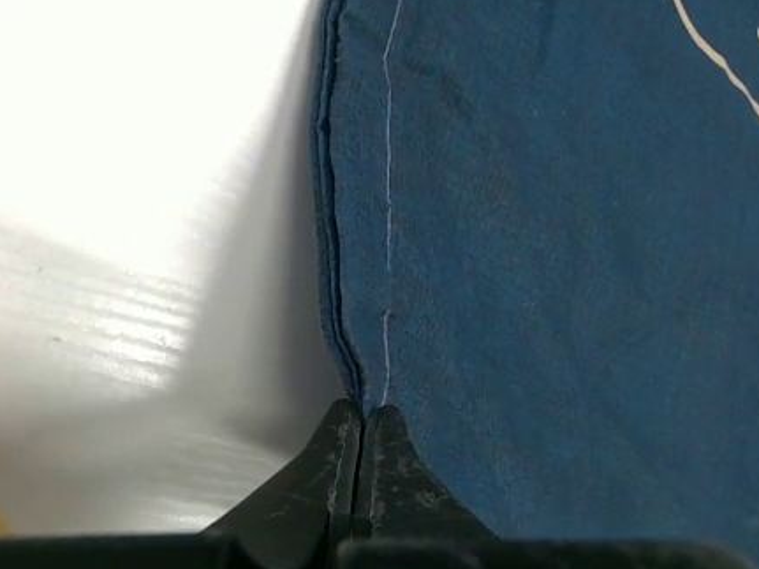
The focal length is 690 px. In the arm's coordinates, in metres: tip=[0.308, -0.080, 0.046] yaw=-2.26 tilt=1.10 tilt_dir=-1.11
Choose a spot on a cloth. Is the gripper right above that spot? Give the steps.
Cloth: at (611, 133)
Spot straight below the gripper: (288, 411)
Offset right in the image: about 0.140 m
Offset up in the image: about 0.104 m
Image right, in the arm's axes = (cos(yaw), sin(yaw)) = (cos(-2.26), sin(-2.26)) = (-0.636, -0.772)
Image up, in the arm's axes = (-sin(yaw), cos(yaw)) = (0.772, -0.636)
Move = offset right * image right + offset up * image up = 0.140 * (-0.636, -0.772) + 0.104 * (0.772, -0.636) = (-0.009, -0.174) m
Goal = tip + move = (0.308, -0.080) + (-0.009, -0.174) = (0.299, -0.254) m
Distance to move = sqrt((-0.009)^2 + (-0.174)^2) = 0.174 m
Lined up (within 0.02 m)? 0.174 >= 0.02, so no
